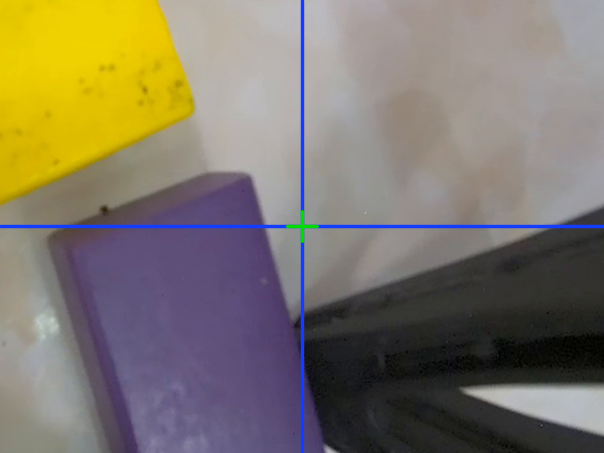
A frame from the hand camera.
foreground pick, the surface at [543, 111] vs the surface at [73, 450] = the surface at [73, 450]
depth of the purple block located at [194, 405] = 8.3 cm
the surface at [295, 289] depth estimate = 11.4 cm
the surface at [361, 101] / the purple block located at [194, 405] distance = 6.0 cm
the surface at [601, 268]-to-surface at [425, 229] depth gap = 3.9 cm
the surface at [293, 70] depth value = 11.0 cm
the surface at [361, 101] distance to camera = 11.9 cm
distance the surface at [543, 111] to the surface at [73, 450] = 10.8 cm
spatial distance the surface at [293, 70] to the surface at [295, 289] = 3.5 cm
